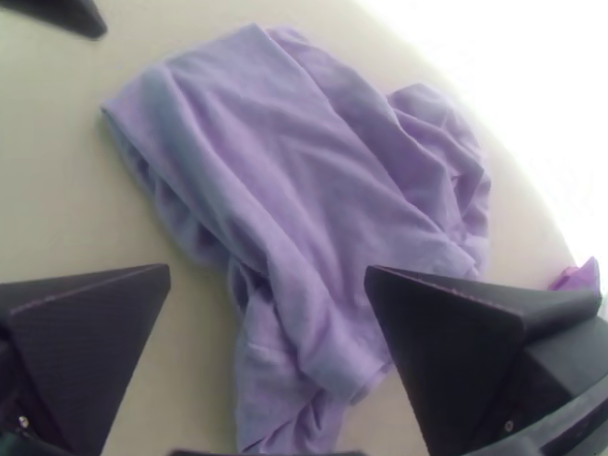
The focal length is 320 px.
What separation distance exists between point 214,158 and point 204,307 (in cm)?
9.3

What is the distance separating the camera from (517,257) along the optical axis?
0.885 ft

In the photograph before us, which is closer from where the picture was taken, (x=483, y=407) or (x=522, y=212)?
(x=483, y=407)

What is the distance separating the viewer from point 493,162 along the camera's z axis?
0.293 metres

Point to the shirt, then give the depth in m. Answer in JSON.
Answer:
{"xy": [307, 193], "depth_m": 0.194}

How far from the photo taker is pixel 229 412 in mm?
176

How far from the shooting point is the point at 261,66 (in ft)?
0.704

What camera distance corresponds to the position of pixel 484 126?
0.305 m

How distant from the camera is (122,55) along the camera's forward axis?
0.212 metres

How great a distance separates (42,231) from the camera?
0.166 meters

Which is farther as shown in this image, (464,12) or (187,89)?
(464,12)

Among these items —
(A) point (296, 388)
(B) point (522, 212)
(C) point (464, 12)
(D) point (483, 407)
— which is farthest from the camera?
(C) point (464, 12)

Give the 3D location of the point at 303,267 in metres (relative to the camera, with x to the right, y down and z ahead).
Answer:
(0.000, 0.021, 0.168)

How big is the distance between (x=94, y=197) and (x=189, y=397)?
149 mm

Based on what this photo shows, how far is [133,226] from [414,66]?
31.3 cm

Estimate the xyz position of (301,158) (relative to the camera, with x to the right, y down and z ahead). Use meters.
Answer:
(-0.001, -0.044, 0.197)

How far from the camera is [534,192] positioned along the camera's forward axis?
0.304 meters

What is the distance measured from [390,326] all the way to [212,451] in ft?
0.537
